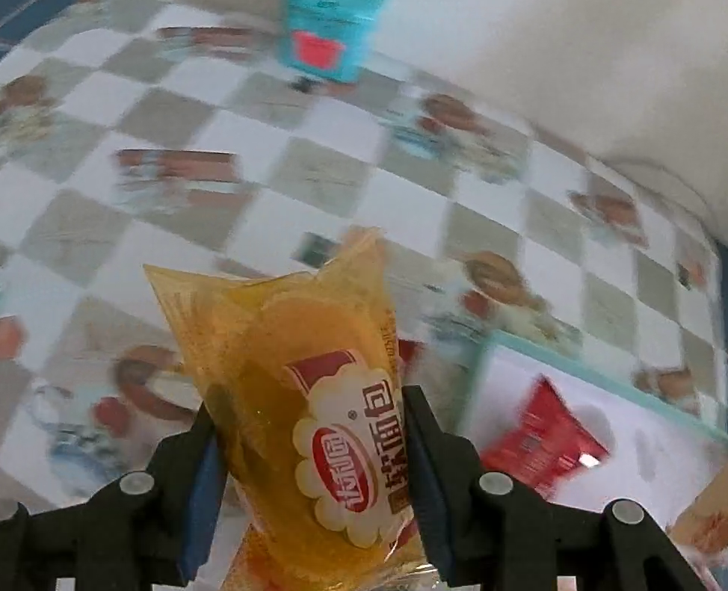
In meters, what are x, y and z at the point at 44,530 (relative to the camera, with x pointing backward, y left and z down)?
(-0.060, 0.056, 0.044)

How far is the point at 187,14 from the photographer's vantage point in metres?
0.386

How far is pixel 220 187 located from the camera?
305mm

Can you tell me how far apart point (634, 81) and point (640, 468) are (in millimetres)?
353

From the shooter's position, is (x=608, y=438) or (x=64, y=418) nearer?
(x=64, y=418)

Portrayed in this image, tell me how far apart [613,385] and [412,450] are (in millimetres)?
259

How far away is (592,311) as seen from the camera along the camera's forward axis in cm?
34.9

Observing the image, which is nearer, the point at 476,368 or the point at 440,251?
the point at 476,368

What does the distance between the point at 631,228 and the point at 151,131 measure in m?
0.455

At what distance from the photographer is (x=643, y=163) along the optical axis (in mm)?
435

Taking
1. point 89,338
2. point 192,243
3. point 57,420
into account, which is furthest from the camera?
point 192,243

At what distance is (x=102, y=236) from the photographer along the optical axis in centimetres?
26.5

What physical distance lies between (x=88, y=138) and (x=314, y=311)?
299 mm

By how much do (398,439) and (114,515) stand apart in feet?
0.207

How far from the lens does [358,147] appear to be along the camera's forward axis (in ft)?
1.170

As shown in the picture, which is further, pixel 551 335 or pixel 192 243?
pixel 551 335

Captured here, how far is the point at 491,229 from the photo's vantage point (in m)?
0.355

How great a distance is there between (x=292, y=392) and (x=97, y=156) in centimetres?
29.3

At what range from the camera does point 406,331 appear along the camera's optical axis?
29.5cm

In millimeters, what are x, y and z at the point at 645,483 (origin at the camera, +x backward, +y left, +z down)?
(-292, -226, 148)

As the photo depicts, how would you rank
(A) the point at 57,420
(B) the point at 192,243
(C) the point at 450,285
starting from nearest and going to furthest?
(A) the point at 57,420, (B) the point at 192,243, (C) the point at 450,285

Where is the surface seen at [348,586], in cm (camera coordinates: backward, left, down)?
(-9.9, 0.2, 7.3)

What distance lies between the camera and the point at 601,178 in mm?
425
